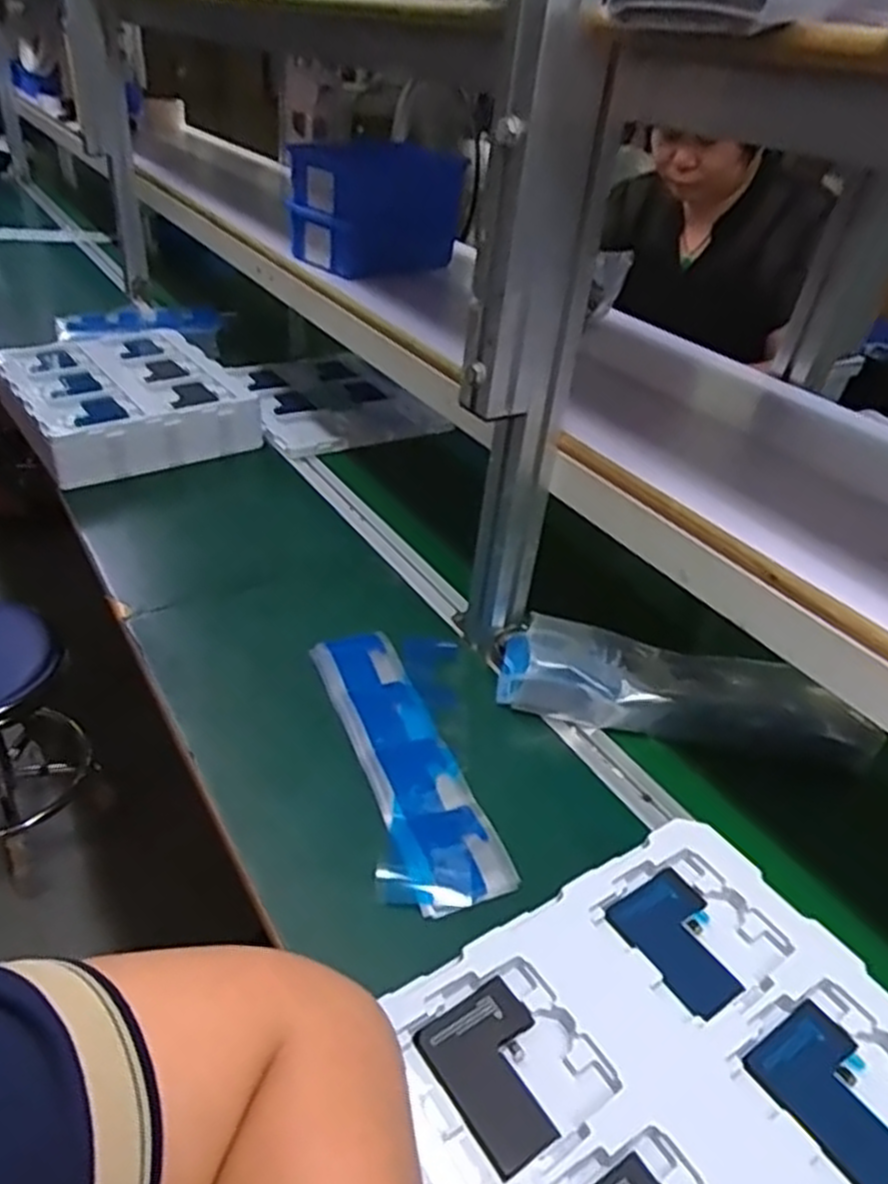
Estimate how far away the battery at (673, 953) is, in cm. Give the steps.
Endpoints: (635, 888), (734, 997)
True size ≈ 8.6 cm
Size in the image = √((734 − 635)² + (997 − 888)²) = 147 px
Focal length ≈ 770 px
Depth = focal length × true size / size in the image = 770 × 8.6 / 147 = 45.0 cm
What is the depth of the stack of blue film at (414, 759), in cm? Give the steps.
Endpoints: (359, 634), (457, 911)
True size ≈ 24.8 cm
Size in the image = √((457 − 359)² + (911 − 634)²) = 294 px
Depth = focal length × true size / size in the image = 770 × 24.8 / 294 = 65.0 cm
